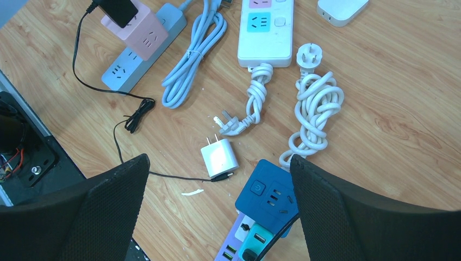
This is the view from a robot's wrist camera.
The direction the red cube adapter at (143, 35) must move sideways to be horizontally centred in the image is right.
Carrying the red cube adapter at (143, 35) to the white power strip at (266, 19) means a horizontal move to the right in the frame.
